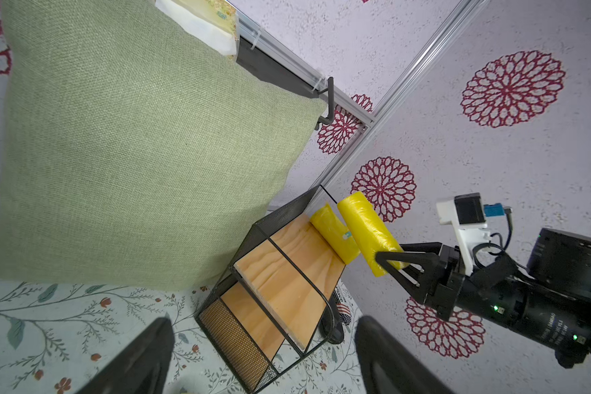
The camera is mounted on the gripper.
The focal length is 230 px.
Teleop check — nudging the hand 10cm forward, would it still be short of the yellow roll at (x=372, y=235)?
yes
Left/right offset of the yellow roll at (x=372, y=235) with respect to the end effector (cm)? Digits only. Use signs: + is right.
+16.3
